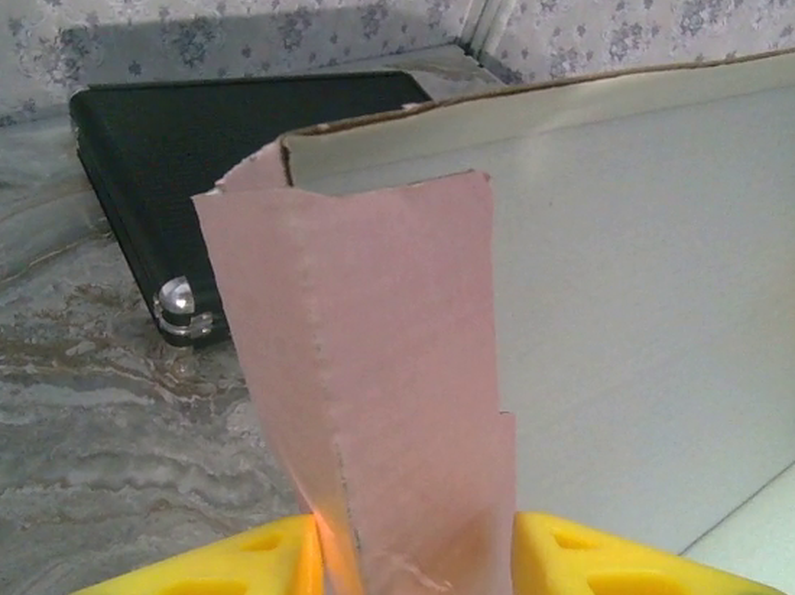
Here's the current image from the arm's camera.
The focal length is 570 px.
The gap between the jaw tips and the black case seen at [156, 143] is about 370 millimetres.
